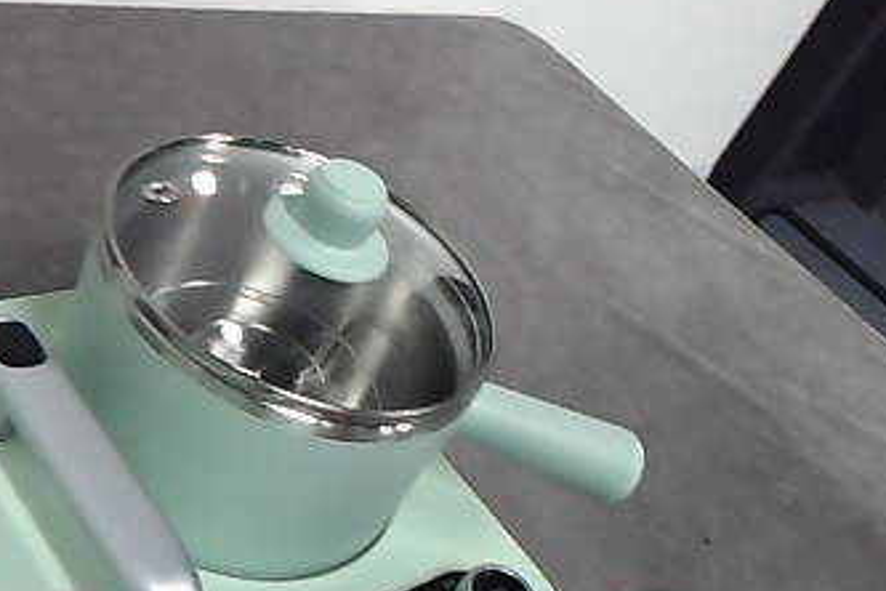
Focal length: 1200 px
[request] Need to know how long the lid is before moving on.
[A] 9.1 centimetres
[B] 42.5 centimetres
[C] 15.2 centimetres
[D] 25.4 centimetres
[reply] C
